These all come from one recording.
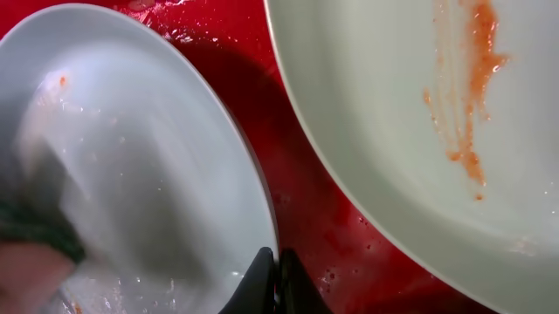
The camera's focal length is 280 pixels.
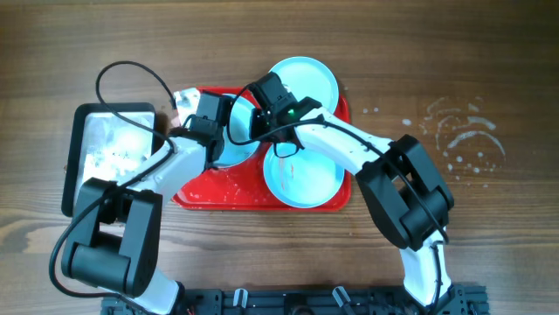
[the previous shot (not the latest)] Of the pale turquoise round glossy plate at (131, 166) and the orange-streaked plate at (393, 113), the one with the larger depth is the pale turquoise round glossy plate.
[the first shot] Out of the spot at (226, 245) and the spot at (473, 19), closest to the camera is the spot at (473, 19).
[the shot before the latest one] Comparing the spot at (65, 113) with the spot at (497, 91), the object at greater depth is the spot at (65, 113).
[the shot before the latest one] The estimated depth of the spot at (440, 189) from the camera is 3.3 in.
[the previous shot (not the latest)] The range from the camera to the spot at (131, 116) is 4.9 in.
